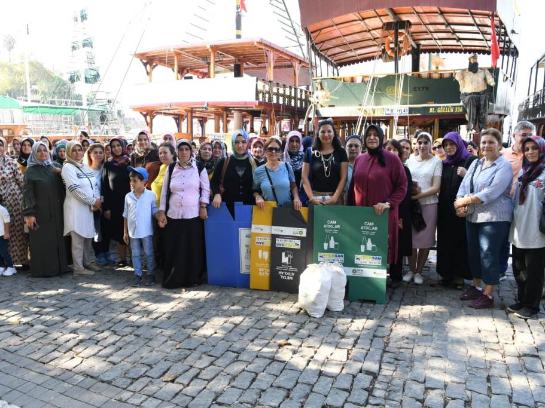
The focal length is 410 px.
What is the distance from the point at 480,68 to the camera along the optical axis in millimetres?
12760

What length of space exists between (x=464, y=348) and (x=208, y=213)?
3216mm

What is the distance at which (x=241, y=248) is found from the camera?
523 centimetres

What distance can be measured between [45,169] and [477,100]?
464 inches

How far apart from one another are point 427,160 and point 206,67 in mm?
25764

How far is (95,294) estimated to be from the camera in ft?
16.8

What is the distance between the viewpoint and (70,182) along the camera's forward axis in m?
5.70

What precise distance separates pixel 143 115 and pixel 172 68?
141 inches

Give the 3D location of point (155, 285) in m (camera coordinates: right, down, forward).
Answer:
(-1.55, 1.08, 5.48)

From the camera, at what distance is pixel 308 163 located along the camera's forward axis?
5.09 meters

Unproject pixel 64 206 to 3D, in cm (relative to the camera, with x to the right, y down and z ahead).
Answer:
(-296, 3, 587)

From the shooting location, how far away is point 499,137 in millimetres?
4354

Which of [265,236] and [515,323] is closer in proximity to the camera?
[515,323]

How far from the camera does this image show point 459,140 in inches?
198

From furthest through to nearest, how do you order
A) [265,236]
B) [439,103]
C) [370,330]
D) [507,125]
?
1. [507,125]
2. [439,103]
3. [265,236]
4. [370,330]

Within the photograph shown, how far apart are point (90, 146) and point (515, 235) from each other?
5961mm

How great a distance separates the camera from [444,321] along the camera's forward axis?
424 cm

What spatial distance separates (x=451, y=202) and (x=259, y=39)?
1920cm

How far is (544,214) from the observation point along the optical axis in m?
4.10

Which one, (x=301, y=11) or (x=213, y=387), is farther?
(x=301, y=11)

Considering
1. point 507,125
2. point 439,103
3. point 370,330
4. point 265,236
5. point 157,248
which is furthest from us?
point 507,125

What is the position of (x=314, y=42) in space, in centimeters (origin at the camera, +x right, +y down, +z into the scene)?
(158, -614, 1569)

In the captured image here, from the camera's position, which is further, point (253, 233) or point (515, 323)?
point (253, 233)
